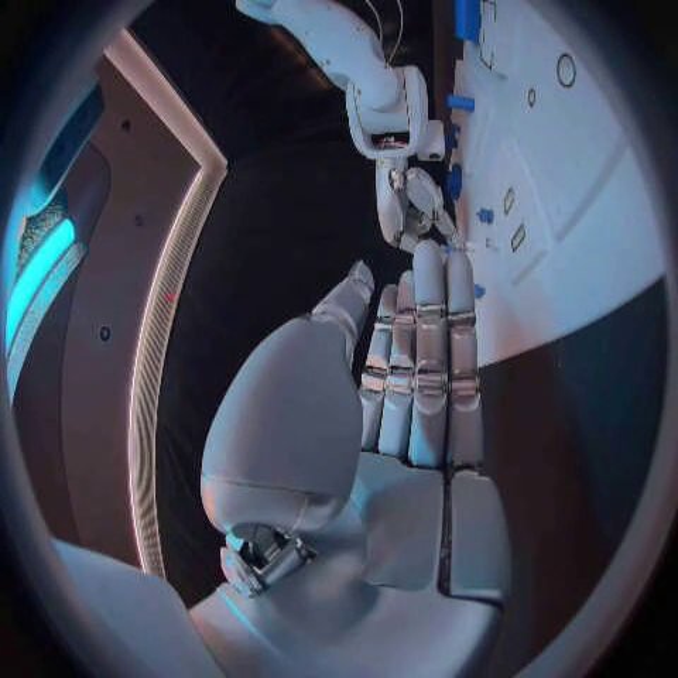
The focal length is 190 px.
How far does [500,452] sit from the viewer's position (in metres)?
0.130

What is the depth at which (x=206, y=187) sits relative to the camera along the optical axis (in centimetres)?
118.9

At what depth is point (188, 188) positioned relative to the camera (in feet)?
3.533

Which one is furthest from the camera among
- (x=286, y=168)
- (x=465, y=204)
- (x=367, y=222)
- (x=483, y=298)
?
(x=286, y=168)

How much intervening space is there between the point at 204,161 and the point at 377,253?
1.739m

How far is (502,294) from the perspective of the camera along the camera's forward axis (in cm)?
15.7

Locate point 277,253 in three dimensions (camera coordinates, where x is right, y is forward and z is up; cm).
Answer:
(-30.4, 83.4, 32.1)

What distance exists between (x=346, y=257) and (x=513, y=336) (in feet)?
2.145

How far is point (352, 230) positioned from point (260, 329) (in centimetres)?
51.3

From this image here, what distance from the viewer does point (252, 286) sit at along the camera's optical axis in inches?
33.32

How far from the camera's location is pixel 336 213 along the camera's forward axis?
0.776 metres

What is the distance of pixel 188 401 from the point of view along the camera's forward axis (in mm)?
870

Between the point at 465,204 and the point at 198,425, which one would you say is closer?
the point at 465,204

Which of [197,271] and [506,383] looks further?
[197,271]

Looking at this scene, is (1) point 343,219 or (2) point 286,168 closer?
(1) point 343,219

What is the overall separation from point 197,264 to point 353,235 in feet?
3.711

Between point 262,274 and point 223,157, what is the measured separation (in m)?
1.399

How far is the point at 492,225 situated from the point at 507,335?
0.111 metres

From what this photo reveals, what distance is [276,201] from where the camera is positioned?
921 millimetres

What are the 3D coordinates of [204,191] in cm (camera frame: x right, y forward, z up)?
(-117.2, 117.8, 100.0)

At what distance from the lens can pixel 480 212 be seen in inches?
7.00

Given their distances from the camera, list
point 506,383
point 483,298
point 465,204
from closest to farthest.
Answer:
point 506,383 < point 483,298 < point 465,204

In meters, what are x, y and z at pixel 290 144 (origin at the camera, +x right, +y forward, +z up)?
(-0.356, 1.020, 1.061)
